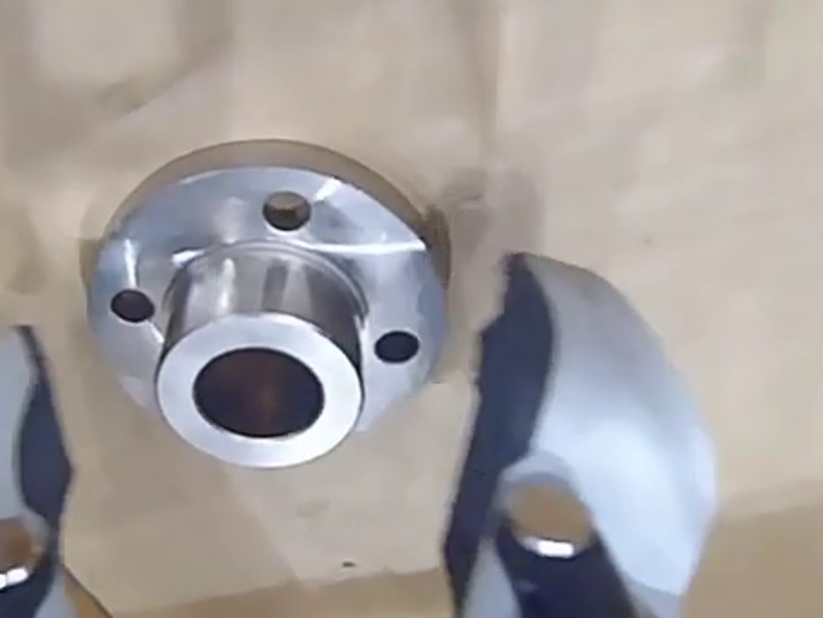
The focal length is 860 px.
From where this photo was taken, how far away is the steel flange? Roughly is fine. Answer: 120 mm.
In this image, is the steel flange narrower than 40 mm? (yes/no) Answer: No.
